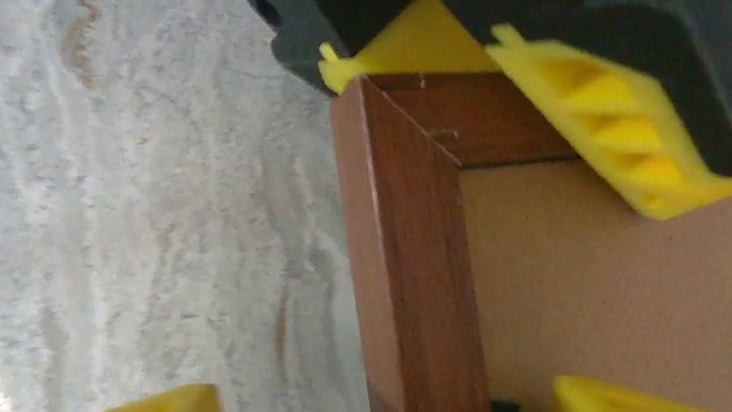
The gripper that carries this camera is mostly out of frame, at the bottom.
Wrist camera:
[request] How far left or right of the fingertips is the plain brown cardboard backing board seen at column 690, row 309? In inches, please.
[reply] 2.6 inches to the right
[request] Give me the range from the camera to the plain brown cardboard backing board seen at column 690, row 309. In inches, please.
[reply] Around 4.5 inches
